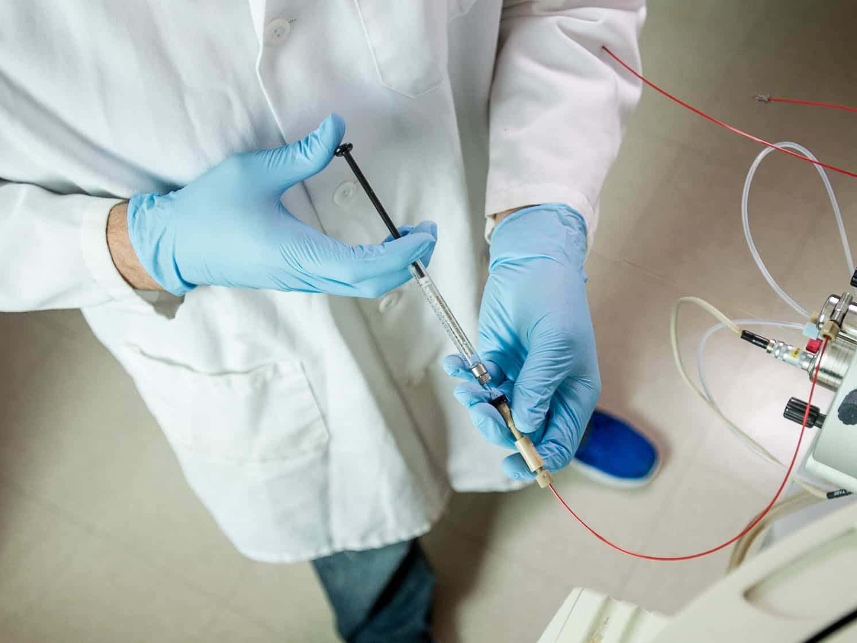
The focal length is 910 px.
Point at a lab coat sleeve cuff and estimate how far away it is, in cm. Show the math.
Location: (104, 256)
Endpoints: (88, 211), (127, 305)
Apparent size = sqrt((127 - 88)**2 + (305 - 211)**2) = 102 px
Real size ~ 6.0 cm
Distance from the camera = focal length * real size / apparent size = 910 * 6.0 / 102 = 53.5 cm
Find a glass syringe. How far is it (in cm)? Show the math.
Location: (455, 331)
Endpoints: (342, 147), (549, 484)
Apparent size = sqrt((549 - 342)**2 + (484 - 147)**2) = 395 px
Real size ~ 25.4 cm
Distance from the camera = focal length * real size / apparent size = 910 * 25.4 / 395 = 58.5 cm
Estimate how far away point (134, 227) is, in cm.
54.0
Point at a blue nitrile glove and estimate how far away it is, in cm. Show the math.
Location: (264, 229)
Endpoints: (129, 220), (434, 243)
Apparent size = sqrt((434 - 129)**2 + (243 - 220)**2) = 306 px
Real size ~ 18.1 cm
Distance from the camera = focal length * real size / apparent size = 910 * 18.1 / 306 = 53.8 cm
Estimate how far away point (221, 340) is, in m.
0.621
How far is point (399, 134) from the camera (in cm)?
58.2
